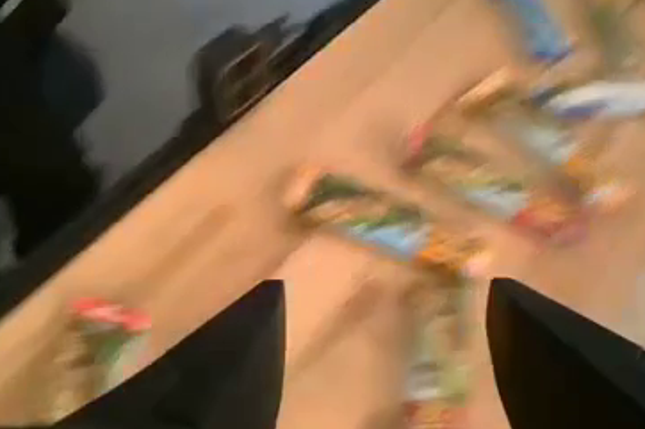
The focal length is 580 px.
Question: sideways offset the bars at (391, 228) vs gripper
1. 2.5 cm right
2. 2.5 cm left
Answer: 1

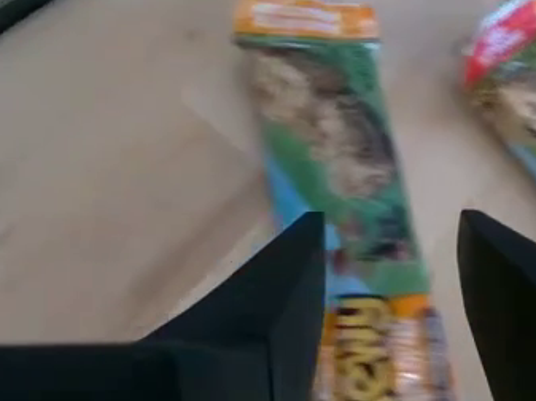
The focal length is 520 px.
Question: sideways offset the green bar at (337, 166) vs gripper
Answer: 1.2 cm left

